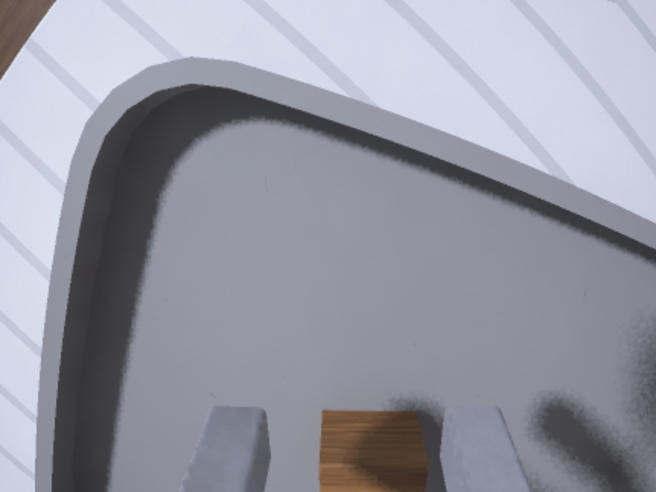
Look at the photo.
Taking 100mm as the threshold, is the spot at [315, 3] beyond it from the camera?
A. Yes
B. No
A. Yes
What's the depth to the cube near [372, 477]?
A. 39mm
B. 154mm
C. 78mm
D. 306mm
B. 154mm
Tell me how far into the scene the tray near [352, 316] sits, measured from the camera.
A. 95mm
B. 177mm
B. 177mm
